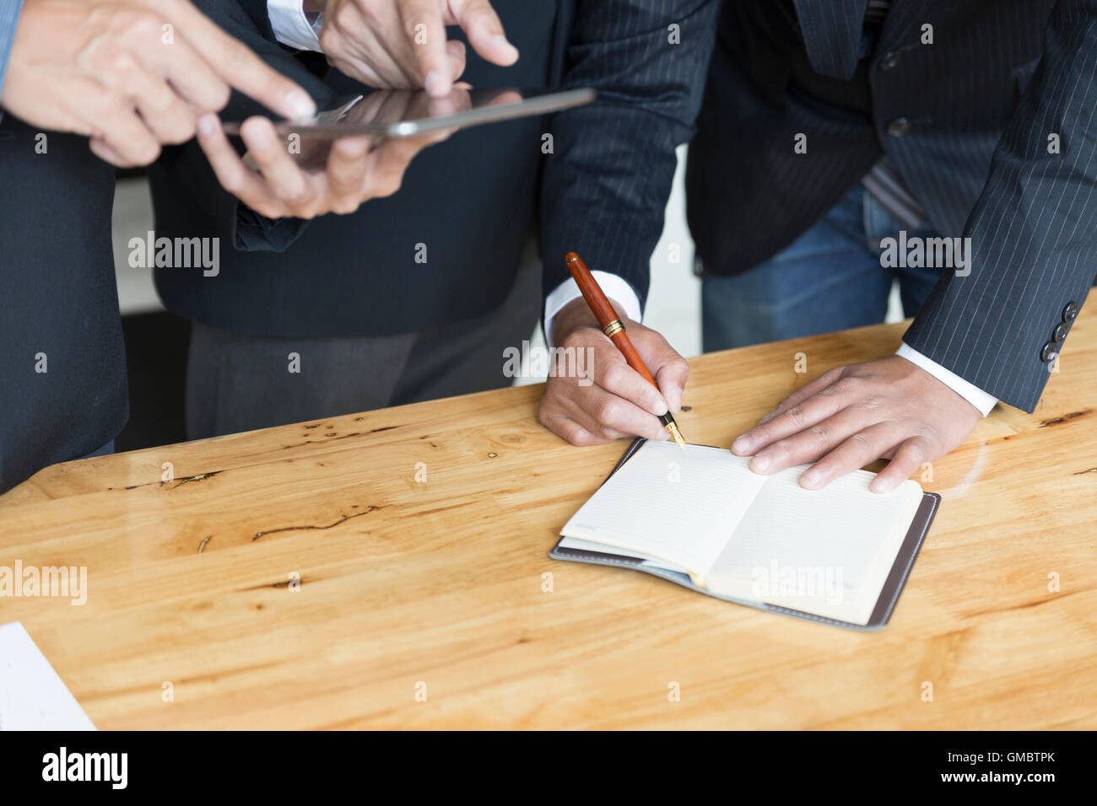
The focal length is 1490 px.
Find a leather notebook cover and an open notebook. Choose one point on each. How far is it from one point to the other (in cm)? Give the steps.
Leather notebook cover: at (687, 583), depth ≈ 76.3 cm
Open notebook: at (755, 532), depth ≈ 79.5 cm
Gap in the image plane ≈ 4.6 cm
Depth gap = 79.5 - 76.3 = 3.2 cm
Distance = sqrt(gap in the image plane^2 + depth gap^2) = sqrt(4.6^2 + 3.2^2) = 5.6 cm
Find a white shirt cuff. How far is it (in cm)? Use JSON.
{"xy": [950, 379], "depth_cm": 92.2}
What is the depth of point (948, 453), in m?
0.890
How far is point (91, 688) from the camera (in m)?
0.705
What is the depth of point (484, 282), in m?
1.176
